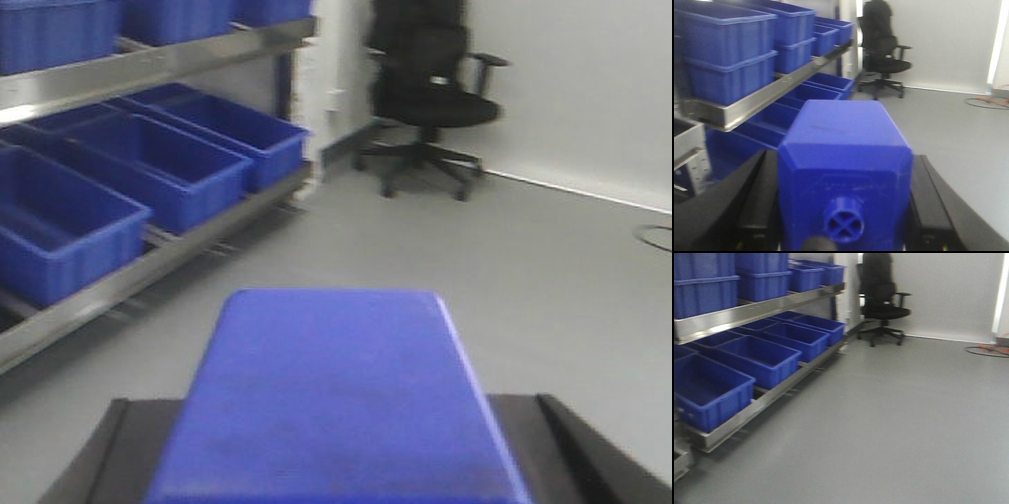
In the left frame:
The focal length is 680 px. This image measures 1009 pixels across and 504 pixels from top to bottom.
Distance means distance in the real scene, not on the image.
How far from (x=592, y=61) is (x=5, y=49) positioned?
2.489 meters

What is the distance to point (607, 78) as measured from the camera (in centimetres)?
300.4

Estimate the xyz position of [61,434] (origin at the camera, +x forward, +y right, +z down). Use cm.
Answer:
(154.2, -61.0, 40.6)

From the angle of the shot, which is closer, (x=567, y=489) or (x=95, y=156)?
(x=567, y=489)

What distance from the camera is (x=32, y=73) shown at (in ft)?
4.224

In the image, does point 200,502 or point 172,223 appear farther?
point 172,223

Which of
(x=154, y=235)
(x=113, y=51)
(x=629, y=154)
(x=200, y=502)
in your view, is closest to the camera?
(x=200, y=502)

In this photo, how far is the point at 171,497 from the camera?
0.237 ft

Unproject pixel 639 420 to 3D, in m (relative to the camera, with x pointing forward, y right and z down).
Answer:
(1.834, 0.797, 0.444)

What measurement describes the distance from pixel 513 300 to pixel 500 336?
0.808 ft

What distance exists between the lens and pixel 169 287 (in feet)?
7.071

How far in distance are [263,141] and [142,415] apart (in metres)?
2.522

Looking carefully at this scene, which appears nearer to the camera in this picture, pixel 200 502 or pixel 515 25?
pixel 200 502

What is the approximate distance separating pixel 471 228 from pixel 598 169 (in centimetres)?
75.5

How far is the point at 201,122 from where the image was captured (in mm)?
2602

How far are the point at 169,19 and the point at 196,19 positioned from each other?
106 mm

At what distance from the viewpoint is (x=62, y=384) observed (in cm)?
168.8

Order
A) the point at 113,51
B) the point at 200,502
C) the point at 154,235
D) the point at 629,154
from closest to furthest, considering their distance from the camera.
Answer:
1. the point at 200,502
2. the point at 113,51
3. the point at 154,235
4. the point at 629,154

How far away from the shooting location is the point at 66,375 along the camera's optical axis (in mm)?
1716

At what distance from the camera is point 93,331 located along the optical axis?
189.9 cm

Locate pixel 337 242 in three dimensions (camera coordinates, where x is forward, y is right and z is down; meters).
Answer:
(2.613, 0.005, -0.034)

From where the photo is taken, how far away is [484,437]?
8.2cm
